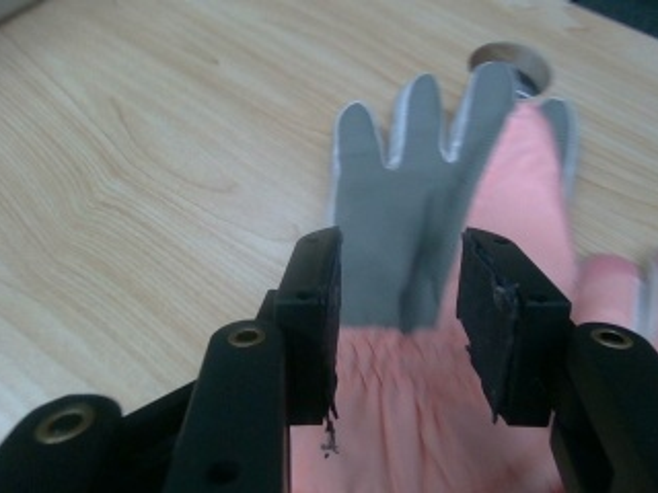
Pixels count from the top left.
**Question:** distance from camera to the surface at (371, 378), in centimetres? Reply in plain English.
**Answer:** Estimated at 18 cm.

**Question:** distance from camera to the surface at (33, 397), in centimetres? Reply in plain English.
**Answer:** Estimated at 18 cm.

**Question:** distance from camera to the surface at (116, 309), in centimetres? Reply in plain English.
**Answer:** Estimated at 20 cm.

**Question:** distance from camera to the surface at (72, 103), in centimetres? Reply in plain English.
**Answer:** Estimated at 25 cm.

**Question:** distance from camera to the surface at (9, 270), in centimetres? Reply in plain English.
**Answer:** Estimated at 21 cm.

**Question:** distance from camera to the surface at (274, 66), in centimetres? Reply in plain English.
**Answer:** Estimated at 27 cm.

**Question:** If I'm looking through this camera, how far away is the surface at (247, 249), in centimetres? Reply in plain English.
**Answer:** Somewhere near 21 cm.

